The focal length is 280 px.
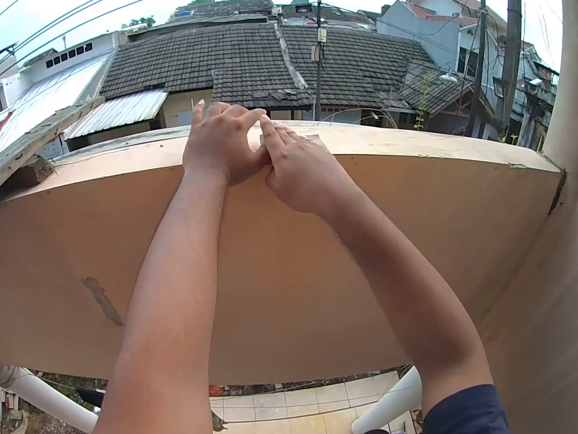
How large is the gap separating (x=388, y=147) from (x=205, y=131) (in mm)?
292

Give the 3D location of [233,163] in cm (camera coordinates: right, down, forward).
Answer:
(-7.0, -6.9, 34.8)

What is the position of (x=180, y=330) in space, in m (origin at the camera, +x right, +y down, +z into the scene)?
(-0.076, 0.079, 0.173)

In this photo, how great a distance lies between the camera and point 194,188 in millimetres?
305

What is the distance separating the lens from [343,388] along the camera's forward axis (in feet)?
10.346

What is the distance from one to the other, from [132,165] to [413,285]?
412mm

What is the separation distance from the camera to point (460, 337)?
0.234m

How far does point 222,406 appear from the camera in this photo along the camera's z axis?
2832 millimetres

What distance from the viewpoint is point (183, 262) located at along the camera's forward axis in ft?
0.728

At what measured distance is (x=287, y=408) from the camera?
115.10 inches

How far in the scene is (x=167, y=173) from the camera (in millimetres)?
381

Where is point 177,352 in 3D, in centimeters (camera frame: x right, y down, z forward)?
(-7.5, 9.2, 16.3)

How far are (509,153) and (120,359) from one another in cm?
84.2

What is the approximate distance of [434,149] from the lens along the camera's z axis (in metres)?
0.450

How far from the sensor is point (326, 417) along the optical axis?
2.639 meters
